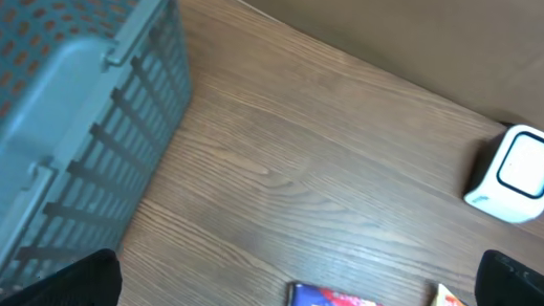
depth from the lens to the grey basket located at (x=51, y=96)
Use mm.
533 mm
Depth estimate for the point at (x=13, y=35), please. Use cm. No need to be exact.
48 cm
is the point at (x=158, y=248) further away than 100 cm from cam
No
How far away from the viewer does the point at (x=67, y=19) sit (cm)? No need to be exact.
53 cm
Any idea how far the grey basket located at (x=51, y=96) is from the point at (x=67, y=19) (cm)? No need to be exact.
12 cm
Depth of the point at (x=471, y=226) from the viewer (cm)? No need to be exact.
51 cm
